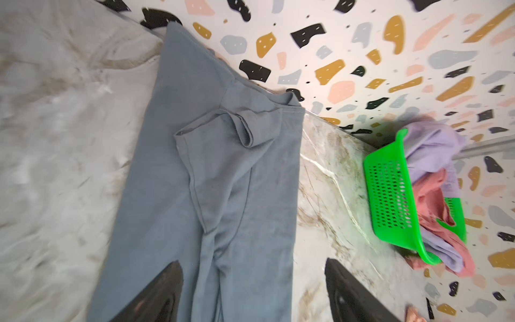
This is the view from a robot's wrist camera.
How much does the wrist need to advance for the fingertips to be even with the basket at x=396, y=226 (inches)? 8.5 inches
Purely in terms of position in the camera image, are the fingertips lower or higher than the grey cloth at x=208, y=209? lower
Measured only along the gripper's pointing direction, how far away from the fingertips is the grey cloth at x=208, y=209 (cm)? 12.1 centimeters
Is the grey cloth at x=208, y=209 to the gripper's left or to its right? left
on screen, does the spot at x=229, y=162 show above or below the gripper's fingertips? above
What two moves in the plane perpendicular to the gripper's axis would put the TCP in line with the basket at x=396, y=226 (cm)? right by 29.4 centimeters, down by 17.7 centimeters
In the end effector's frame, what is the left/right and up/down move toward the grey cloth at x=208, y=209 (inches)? left by 2.2 inches, down by 2.3 inches
